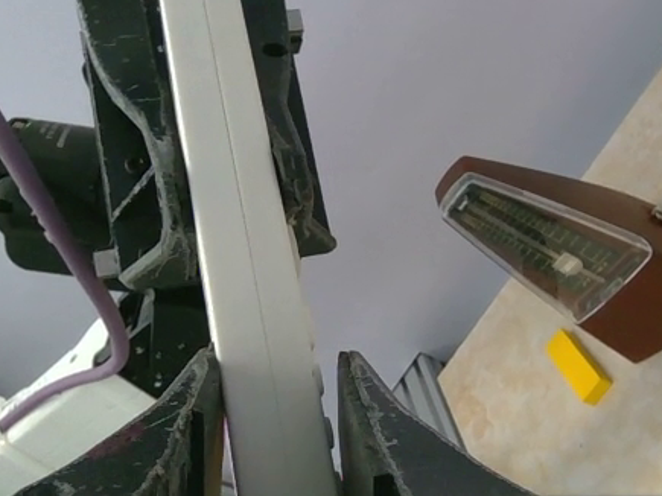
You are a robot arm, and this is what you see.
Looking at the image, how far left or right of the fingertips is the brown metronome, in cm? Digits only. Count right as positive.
20.8
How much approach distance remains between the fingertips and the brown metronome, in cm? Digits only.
22.5
